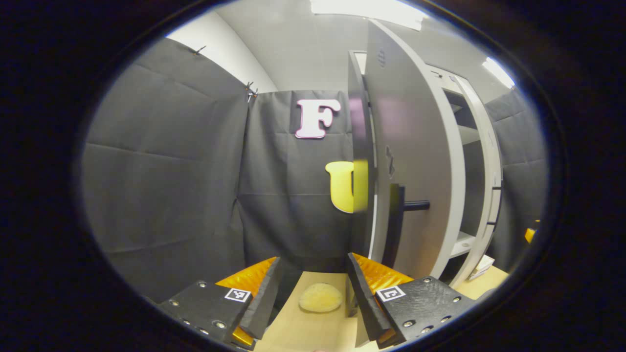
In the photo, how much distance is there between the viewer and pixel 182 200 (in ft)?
1.434

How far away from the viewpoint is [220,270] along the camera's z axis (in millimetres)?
544

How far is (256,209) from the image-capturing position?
2.565 ft

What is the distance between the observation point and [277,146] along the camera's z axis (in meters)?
0.834

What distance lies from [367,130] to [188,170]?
0.640m

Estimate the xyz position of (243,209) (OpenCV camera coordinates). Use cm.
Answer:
(-37.6, 19.3, 77.7)

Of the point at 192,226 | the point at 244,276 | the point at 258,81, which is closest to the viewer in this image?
the point at 244,276

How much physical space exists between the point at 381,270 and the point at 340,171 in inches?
27.12

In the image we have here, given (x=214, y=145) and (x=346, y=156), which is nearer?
(x=214, y=145)

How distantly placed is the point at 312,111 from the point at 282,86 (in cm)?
187.7

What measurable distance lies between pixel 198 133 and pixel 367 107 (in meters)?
0.654

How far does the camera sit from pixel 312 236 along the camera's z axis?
774mm

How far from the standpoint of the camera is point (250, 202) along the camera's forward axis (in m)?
0.783

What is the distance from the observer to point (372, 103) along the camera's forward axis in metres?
0.325

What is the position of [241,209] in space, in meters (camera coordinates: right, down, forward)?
(-0.388, 0.187, 0.777)

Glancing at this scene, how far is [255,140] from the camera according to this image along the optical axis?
832 mm

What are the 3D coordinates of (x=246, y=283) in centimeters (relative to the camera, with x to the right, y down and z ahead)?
(-4.9, 8.7, 8.3)

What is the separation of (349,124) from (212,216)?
92.4 centimetres

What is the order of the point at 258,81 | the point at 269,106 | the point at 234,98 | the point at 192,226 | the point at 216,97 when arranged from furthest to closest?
the point at 258,81 > the point at 269,106 > the point at 234,98 > the point at 216,97 > the point at 192,226

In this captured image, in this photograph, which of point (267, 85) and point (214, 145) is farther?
point (267, 85)

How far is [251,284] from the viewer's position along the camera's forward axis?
8.2cm

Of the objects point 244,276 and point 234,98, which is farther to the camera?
point 234,98

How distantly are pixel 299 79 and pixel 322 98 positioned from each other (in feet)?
5.314
